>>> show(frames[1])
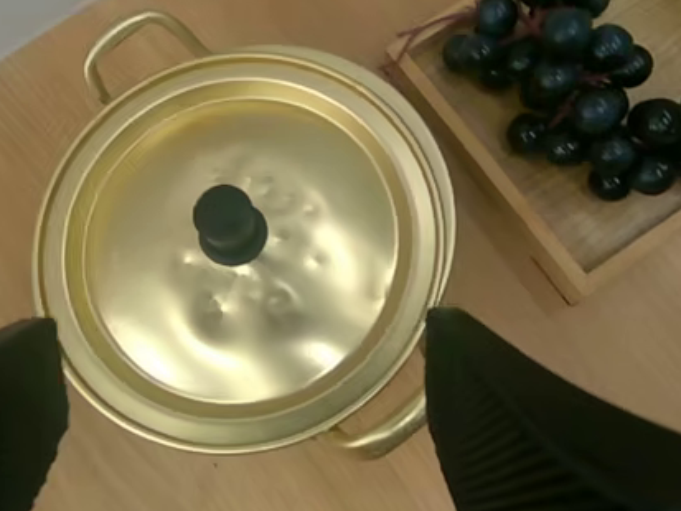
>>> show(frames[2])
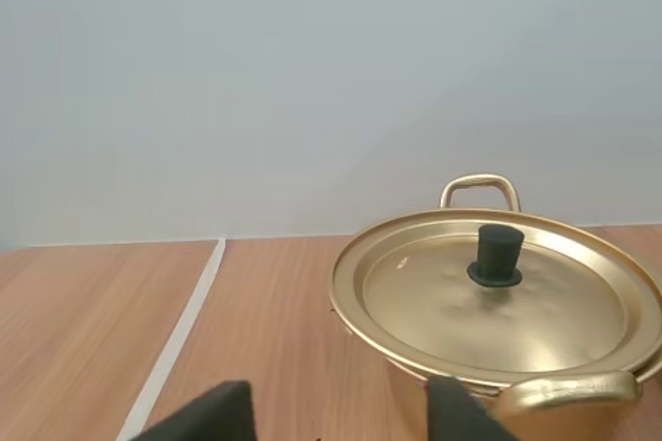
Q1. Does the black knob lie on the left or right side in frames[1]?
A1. left

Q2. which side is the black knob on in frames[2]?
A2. right

